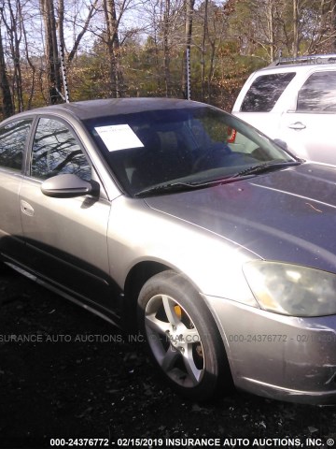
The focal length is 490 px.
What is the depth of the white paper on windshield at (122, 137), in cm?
331.1
